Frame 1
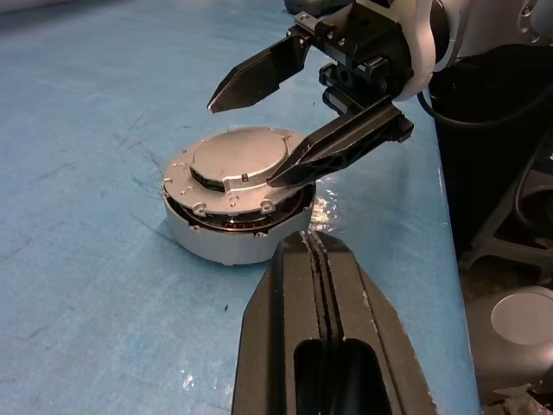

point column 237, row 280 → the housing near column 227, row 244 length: 25 millimeters.
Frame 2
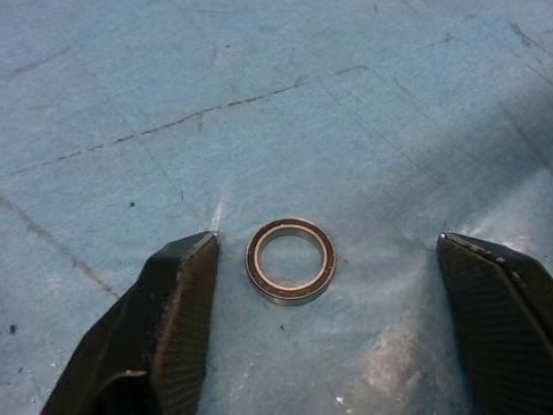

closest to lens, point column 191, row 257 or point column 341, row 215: Point column 191, row 257.
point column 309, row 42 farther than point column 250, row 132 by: 22 millimeters.
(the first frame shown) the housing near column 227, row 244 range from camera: 184 millimeters.
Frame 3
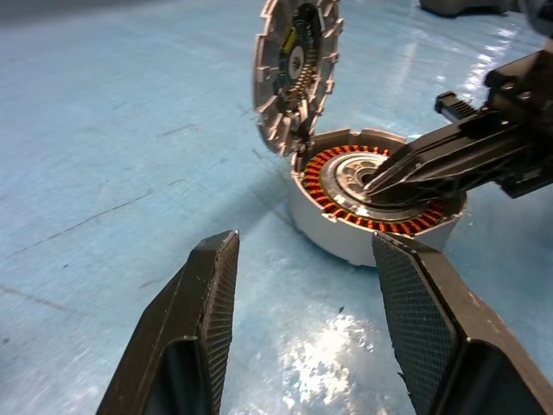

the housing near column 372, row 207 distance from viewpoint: 174 millimeters.
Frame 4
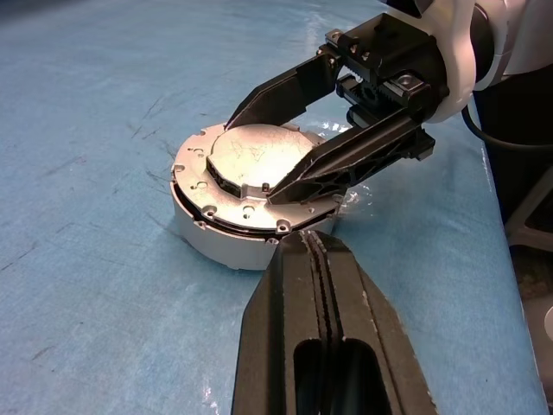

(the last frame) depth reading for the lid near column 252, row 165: 171 millimeters.
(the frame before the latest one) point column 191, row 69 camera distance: 347 millimeters.
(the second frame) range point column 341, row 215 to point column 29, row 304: 75 millimeters.
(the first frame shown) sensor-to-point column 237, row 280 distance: 195 millimeters.
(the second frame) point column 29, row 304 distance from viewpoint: 101 millimeters.
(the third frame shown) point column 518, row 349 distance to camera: 60 millimeters.
